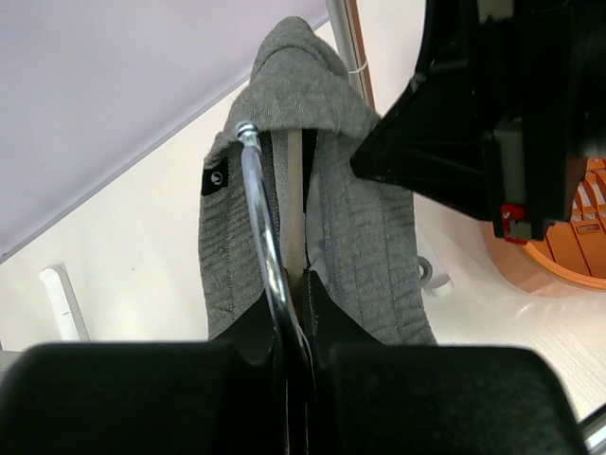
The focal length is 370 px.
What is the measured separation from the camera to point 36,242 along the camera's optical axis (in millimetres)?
675

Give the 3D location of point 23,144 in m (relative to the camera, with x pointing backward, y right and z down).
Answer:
(-0.565, -0.435, -0.134)

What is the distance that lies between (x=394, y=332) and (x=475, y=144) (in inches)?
3.76

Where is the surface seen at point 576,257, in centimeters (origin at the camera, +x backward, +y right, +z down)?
(-43.6, 32.5, 3.2)

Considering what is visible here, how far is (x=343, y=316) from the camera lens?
0.314ft

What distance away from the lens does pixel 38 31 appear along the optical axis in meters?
0.47

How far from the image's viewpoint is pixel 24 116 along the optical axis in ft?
1.76

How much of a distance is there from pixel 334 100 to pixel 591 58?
10.0cm

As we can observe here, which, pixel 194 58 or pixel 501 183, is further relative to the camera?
pixel 194 58

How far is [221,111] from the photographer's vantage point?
672 mm

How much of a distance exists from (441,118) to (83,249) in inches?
26.48

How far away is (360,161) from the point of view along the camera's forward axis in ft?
0.61

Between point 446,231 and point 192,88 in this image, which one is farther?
point 192,88

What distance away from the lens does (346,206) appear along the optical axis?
0.20m

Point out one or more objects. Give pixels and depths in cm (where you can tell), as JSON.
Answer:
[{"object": "shorts", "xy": [369, 237], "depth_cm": 19.3}, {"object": "hanger", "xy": [260, 209]}]

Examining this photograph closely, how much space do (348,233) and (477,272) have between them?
0.35m

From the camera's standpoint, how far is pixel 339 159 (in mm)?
197

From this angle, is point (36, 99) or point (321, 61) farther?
point (36, 99)
